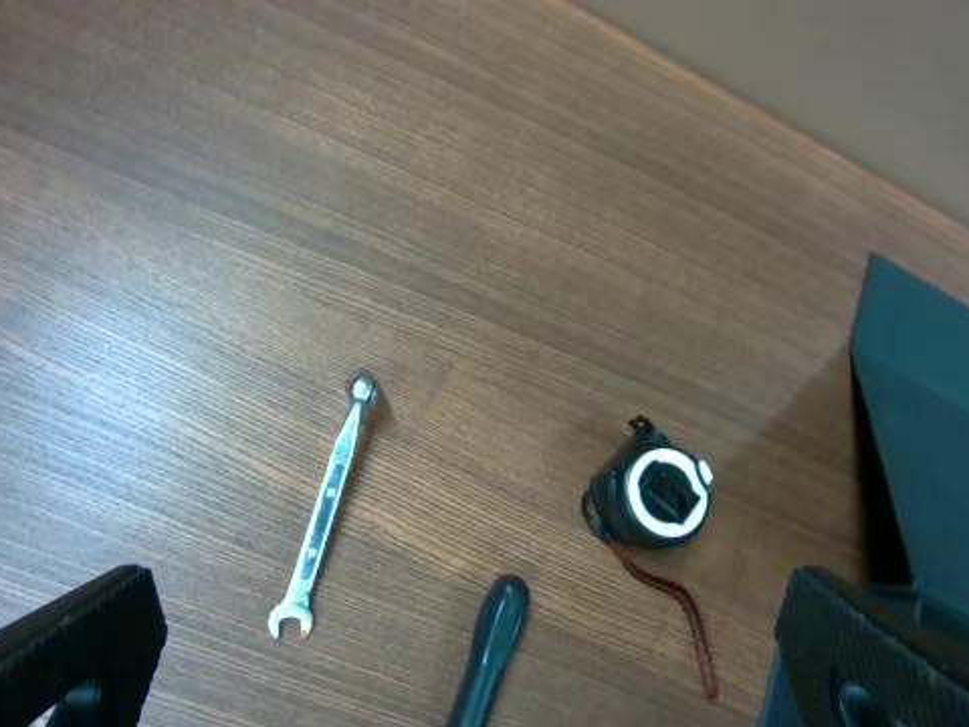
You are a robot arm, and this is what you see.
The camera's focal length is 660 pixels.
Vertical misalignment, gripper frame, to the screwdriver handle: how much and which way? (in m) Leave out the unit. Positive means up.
-0.172
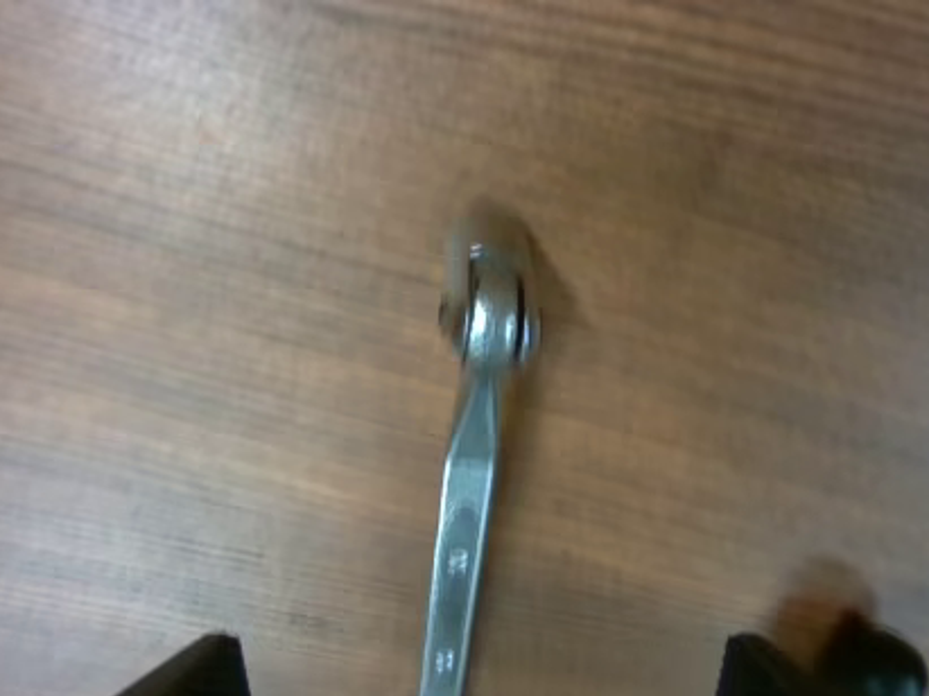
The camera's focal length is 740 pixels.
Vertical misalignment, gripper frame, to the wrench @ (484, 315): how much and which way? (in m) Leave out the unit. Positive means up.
0.034
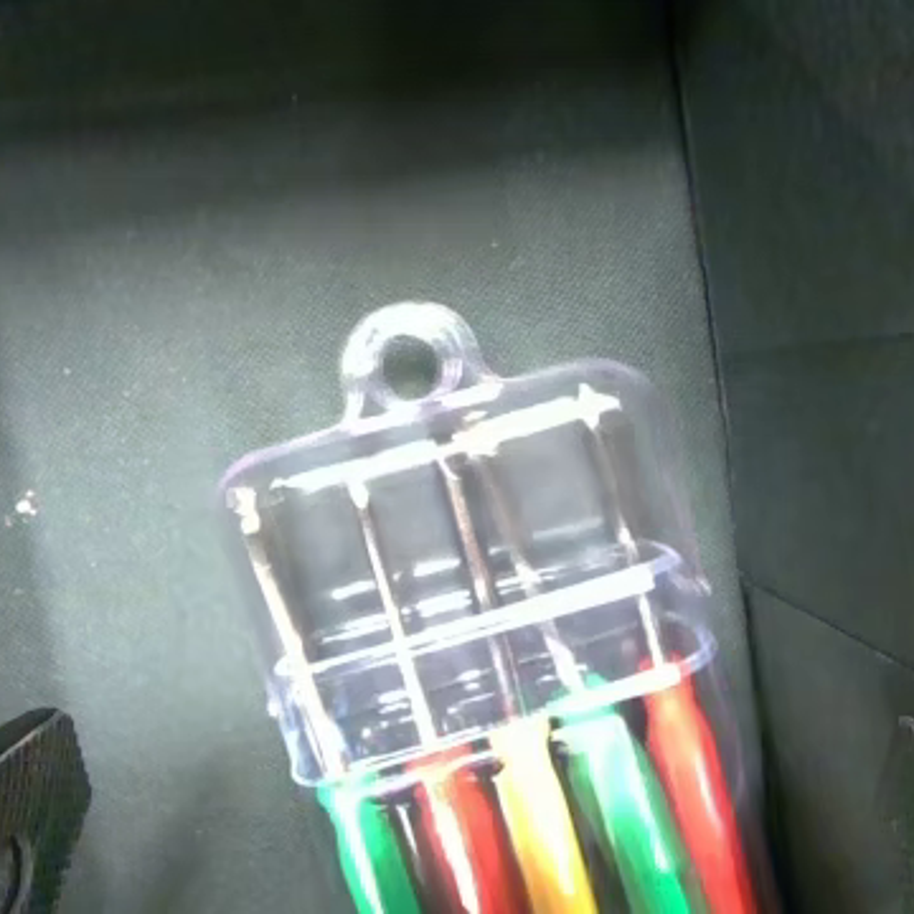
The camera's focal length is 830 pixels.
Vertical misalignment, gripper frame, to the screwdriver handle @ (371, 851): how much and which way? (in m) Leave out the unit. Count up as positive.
-0.046
